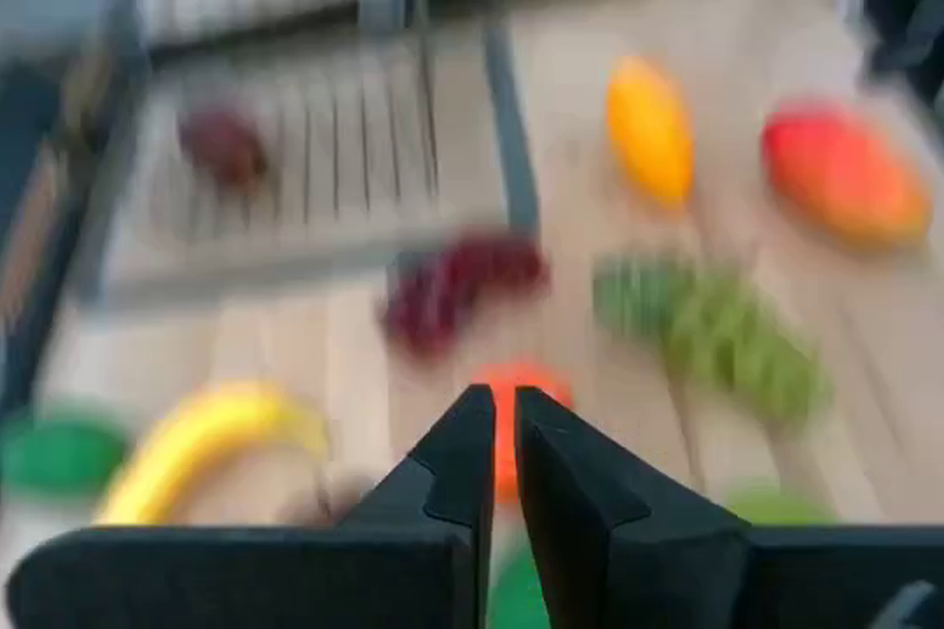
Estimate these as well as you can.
(1) If a plan requires the yellow banana @ (240, 416) to be right of the gripper in the camera view, is that requirement met?
Solution: no
(2) Which side of the yellow mango @ (647, 121) is its far side from the gripper, right or left, as the camera sees it?
Solution: right
(3) Seen from the reverse side of a transparent slide of this photo, which side of the yellow banana @ (240, 416) is the yellow mango @ (647, 121) on: left or right?
Solution: left
